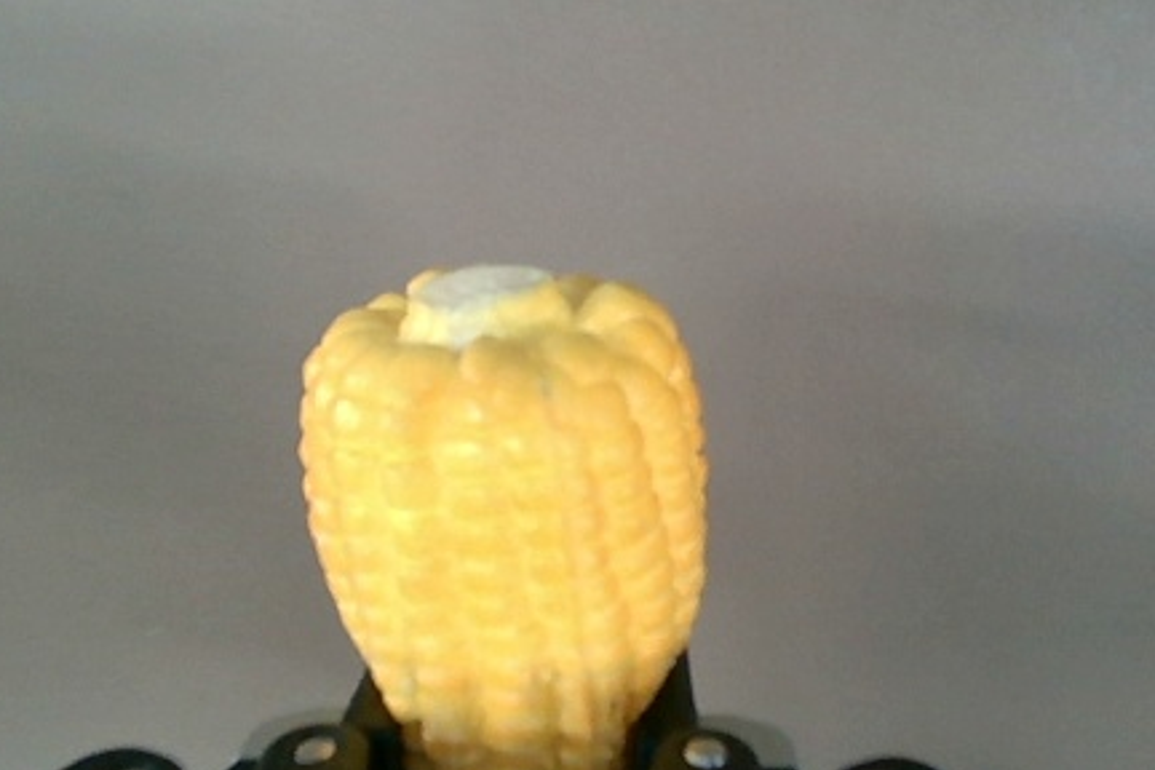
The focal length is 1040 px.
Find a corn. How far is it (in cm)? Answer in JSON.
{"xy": [501, 415], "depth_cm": 10.8}
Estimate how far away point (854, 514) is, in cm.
31.6
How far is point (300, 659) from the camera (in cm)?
34.4
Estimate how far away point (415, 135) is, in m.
0.298
